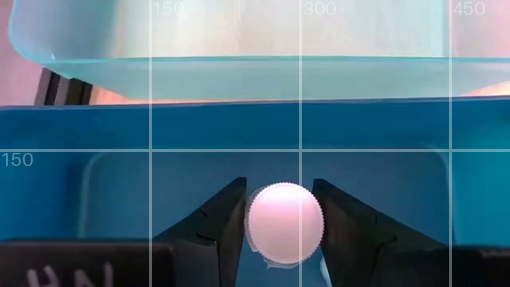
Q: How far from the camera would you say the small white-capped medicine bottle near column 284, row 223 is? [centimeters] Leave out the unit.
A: 8.2
